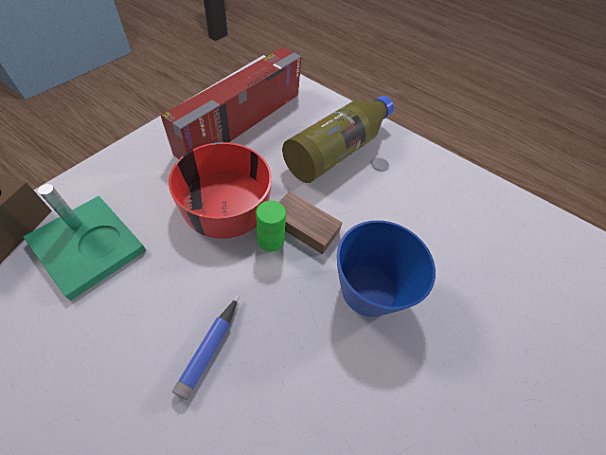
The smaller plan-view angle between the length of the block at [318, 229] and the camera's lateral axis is 34 deg.
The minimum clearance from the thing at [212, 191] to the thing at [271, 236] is 0.6 cm.
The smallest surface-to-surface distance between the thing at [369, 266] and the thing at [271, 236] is 6.1 cm.
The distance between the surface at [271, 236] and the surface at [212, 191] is 11.4 cm.
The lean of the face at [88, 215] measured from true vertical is 90 deg.
